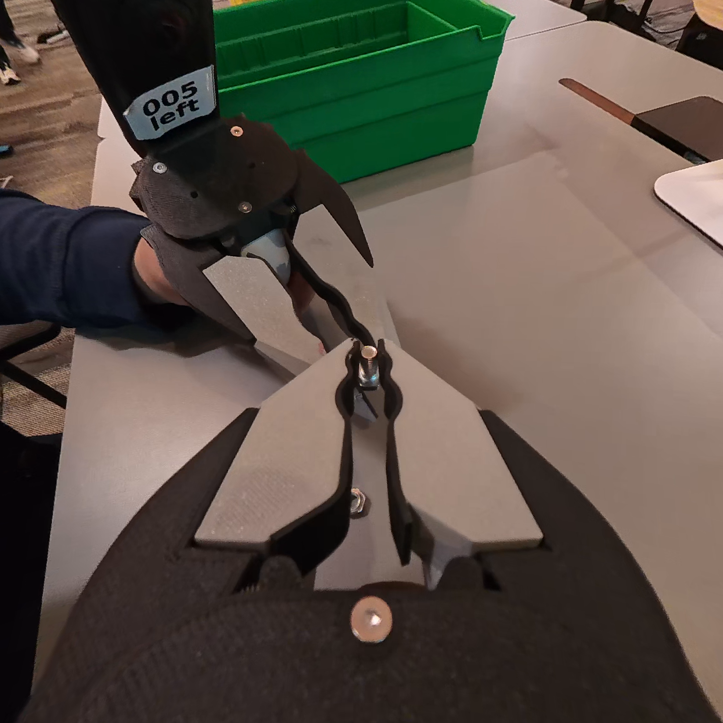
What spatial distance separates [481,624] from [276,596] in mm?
29

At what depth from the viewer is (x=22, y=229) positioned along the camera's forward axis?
0.280m

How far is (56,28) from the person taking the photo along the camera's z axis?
3598 mm

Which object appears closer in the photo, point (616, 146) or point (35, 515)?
point (35, 515)

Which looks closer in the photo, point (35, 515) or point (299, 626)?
point (299, 626)

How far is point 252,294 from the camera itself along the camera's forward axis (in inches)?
6.35

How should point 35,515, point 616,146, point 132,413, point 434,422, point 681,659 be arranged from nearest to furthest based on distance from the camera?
point 681,659, point 434,422, point 132,413, point 35,515, point 616,146

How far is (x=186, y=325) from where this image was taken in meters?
0.292

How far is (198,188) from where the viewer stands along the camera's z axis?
16.7 centimetres

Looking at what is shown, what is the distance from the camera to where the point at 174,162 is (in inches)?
6.66

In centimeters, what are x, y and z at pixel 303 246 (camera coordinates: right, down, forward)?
(-2.7, -5.3, 17.0)

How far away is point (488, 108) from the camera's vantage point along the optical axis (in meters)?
0.441

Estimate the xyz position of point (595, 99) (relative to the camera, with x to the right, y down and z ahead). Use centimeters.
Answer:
(28.0, -31.1, 43.0)

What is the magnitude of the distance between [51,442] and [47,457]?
0.040m

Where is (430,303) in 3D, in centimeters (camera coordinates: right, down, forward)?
(5.4, -4.4, 27.7)

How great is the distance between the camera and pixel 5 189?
1.001 ft

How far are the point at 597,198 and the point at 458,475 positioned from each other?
0.365m

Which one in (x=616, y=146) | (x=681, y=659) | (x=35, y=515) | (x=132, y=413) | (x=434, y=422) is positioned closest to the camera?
(x=681, y=659)

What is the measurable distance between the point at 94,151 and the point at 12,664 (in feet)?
9.138

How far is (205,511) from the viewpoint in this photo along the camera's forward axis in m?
0.068

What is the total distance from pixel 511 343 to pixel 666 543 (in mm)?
139

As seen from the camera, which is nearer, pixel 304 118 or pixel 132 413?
pixel 132 413

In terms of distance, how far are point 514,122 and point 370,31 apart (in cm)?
20.9
